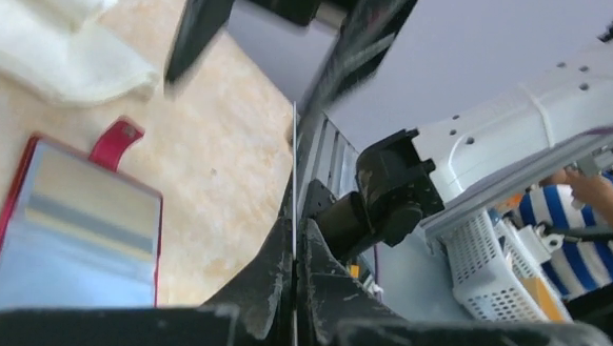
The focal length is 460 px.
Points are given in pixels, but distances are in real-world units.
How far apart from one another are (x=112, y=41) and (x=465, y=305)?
26.38 inches

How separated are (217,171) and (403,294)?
1.078 ft

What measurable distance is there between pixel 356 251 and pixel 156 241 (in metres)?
0.232

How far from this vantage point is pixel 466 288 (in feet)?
2.502

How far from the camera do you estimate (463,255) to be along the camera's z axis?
2.658ft

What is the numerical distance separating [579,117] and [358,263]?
10.95 inches

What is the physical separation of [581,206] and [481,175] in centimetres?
134.0

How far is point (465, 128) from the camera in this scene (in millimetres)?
421

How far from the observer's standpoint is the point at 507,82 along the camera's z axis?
71.7cm

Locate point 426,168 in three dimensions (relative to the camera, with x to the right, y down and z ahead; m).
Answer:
(0.109, -0.004, 0.420)

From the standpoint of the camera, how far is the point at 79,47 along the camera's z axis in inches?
14.05

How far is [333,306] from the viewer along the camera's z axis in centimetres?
7.7

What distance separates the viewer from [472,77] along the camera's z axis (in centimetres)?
72.0

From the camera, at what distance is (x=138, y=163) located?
0.359m

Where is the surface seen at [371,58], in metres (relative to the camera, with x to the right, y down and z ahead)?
(0.029, -0.051, 0.203)

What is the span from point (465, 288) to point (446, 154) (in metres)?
0.426

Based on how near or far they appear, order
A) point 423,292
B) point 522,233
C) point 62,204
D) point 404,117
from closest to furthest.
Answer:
point 62,204 < point 423,292 < point 404,117 < point 522,233

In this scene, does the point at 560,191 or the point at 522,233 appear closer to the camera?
the point at 522,233

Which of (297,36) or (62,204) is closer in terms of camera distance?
(62,204)

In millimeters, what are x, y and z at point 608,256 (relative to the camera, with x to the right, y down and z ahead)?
(957, 264, 1457)

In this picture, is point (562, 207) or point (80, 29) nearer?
point (80, 29)

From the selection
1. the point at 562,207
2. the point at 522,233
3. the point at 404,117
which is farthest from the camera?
the point at 562,207

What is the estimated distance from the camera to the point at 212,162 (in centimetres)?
44.2
